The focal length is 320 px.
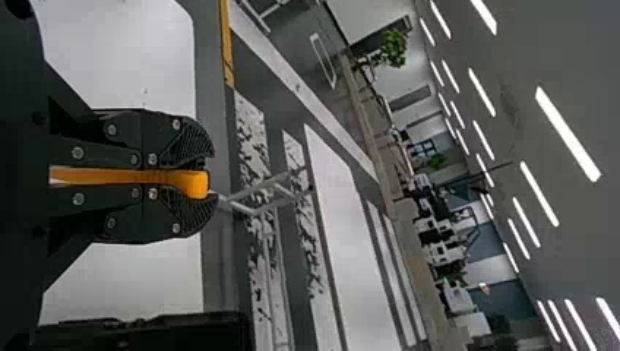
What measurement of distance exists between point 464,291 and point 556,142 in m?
5.413

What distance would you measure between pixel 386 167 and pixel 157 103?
7.135 metres

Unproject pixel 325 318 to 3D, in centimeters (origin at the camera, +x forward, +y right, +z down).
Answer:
(255.7, 8.4, 116.4)

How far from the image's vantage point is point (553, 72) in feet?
11.475

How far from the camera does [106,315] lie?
0.434 metres

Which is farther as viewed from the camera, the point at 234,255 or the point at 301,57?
the point at 301,57

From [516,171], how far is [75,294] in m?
7.338

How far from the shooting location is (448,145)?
1080.9cm

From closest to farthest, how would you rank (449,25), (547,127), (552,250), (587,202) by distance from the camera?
(587,202)
(547,127)
(552,250)
(449,25)

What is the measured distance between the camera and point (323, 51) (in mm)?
6515

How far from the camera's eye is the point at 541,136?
14.799 feet

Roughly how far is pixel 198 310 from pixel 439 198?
954.4 cm

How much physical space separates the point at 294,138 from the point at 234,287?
1.959 m

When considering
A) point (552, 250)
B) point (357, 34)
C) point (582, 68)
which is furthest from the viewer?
point (357, 34)

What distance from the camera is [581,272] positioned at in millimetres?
5048

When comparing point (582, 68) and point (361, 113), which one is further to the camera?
point (361, 113)

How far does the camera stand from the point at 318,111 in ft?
14.989

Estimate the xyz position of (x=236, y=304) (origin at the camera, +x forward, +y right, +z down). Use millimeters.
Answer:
(1717, -427, 711)

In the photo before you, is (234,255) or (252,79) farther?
(252,79)

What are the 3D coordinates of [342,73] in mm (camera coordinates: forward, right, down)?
(7546, 663, -2384)

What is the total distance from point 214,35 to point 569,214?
523.9 cm

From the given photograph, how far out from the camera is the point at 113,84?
59.5 centimetres

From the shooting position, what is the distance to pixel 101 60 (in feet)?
1.936
